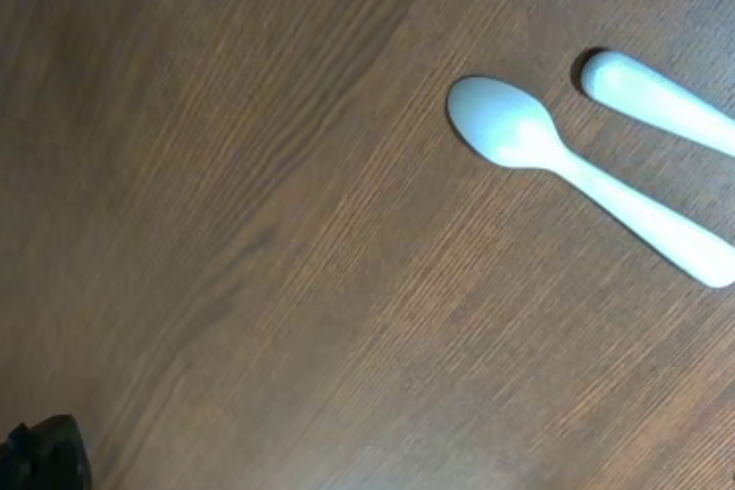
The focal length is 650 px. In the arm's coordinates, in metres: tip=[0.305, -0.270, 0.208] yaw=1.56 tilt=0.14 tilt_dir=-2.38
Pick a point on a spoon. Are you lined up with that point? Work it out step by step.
Spoon: pixel (502, 120)
Going straight down, the gripper lands at: (444, 141)
Error right in the image ≈ 0.026 m
Error up in the image ≈ 0.012 m
Image right, in the arm's axes = (cos(yaw), sin(yaw)) = (cos(1.56), sin(1.56)) = (0.011, 1.000)
Image up, in the arm's axes = (-sin(yaw), cos(yaw)) = (-1.000, 0.011)
Move = error right · image right + error up · image up = 0.026 · (0.011, 1.000) + 0.012 · (-1.000, 0.011) = (-0.012, 0.026) m
New position = tip + move = (0.305, -0.270) + (-0.012, 0.026) = (0.293, -0.244) m
Length of the move = √((-0.012)² + 0.026²) = 0.029 m
Lined up (within 0.02 m)? 0.029 ≥ 0.02, so no
